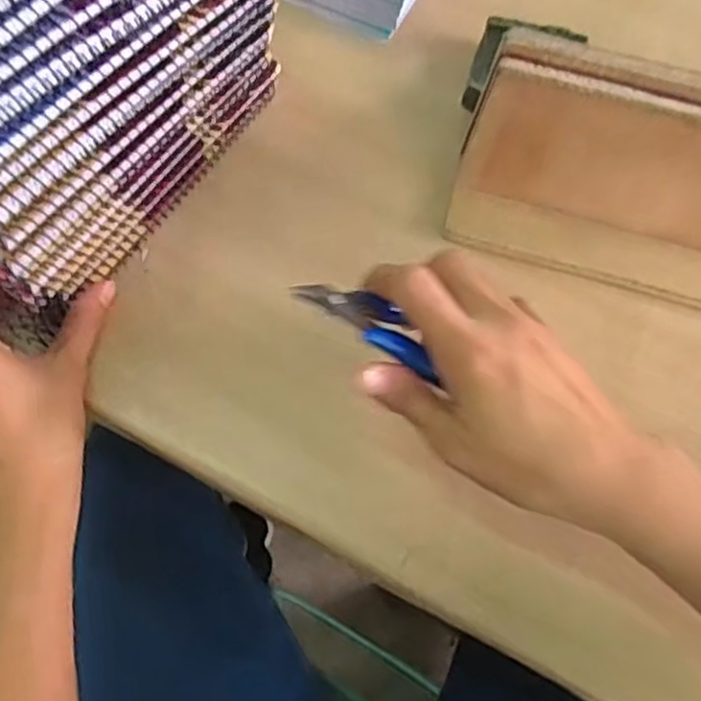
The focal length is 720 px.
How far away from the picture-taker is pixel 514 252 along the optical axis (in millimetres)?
420

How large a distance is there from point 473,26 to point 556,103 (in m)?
0.174

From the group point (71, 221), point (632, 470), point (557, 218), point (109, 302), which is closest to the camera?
point (632, 470)

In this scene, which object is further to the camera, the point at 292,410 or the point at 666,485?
the point at 292,410

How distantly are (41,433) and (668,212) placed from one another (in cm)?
34.8

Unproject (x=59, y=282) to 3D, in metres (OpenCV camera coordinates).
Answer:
(-0.152, -0.036, 0.363)

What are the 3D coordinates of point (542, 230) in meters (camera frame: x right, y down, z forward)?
(0.112, -0.072, 0.424)

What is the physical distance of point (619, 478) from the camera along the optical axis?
0.293 meters

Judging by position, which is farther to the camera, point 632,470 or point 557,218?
point 557,218

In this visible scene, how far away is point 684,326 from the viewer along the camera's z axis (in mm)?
424

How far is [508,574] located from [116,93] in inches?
11.60

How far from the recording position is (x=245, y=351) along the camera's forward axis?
1.301 ft

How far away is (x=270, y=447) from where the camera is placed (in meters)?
0.386

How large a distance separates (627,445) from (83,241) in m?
0.273

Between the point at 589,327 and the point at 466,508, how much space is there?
126 mm

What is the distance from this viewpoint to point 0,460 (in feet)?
1.072

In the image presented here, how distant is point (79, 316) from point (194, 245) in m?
0.077

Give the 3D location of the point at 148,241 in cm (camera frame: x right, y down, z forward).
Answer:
(-11.9, -6.4, 40.8)

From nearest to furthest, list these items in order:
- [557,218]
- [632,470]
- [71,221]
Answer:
[632,470] < [71,221] < [557,218]

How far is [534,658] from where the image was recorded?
0.363 metres

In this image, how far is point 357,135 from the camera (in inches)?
17.72

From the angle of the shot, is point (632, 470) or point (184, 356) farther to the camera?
point (184, 356)

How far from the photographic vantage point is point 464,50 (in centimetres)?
47.4
